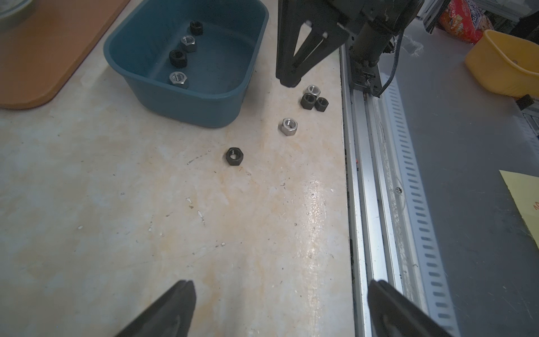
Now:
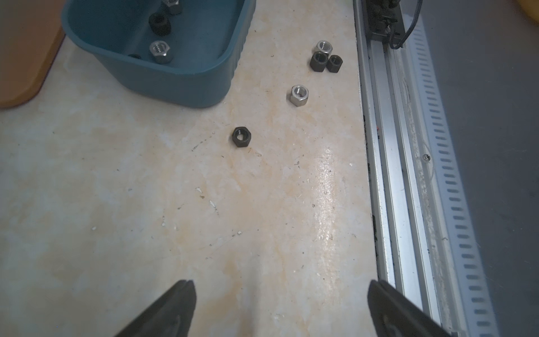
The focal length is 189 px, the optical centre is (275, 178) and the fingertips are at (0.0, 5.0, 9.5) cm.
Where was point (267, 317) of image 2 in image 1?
[242, 331]
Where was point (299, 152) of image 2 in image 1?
[286, 175]
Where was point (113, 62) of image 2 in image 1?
[139, 84]
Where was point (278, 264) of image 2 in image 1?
[258, 278]
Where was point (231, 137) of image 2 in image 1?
[225, 156]
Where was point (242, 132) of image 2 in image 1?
[235, 152]
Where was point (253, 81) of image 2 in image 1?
[250, 111]
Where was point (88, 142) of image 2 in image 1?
[90, 147]
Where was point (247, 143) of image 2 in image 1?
[239, 162]
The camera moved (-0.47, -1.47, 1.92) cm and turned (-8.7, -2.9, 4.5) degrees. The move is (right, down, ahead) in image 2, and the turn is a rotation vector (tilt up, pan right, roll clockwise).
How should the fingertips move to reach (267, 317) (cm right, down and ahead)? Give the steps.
In image 1: (242, 331)
Lens distortion: small
Without the rotation = (242, 331) rotated by (8.7, 2.9, -4.5) degrees = (264, 289)
Disparity in y = 289 - 317 = -28 px
Pixels from centre = 289 - 178 = 111 px
Depth = (focal length · move down - pixels from centre · move ahead) / disparity = (189 · (-1.47) - 111 · 1.92) / (-28) = (-277.83 - 213.12) / (-28) = -490.95 / (-28) = 17.5 cm
Right of the camera ≈ -0.8 cm
Down from the camera ≈ 12.0 cm
Offset = (right, down, depth) - fingertips = (-0.8, 12.0, 17.5) - (0.0, 5.0, 9.5) = (-0.8, 7.0, 8.0) cm
Would the fingertips close on that exact spot? no
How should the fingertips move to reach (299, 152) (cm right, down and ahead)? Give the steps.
In image 1: (286, 175)
Lens distortion: small
Without the rotation = (286, 175) rotated by (8.7, 2.9, -4.5) degrees = (294, 145)
Disparity in y = 145 - 152 = -7 px, too small to triangulate
Depth by eye ≈ 23.8 cm
Right of the camera ≈ 3.0 cm
Down from the camera ≈ -3.0 cm
Offset = (right, down, depth) - fingertips = (3.0, -3.0, 23.8) - (0.0, 5.0, 9.5) = (3.0, -8.0, 14.3) cm
Would the fingertips close on that exact spot? no
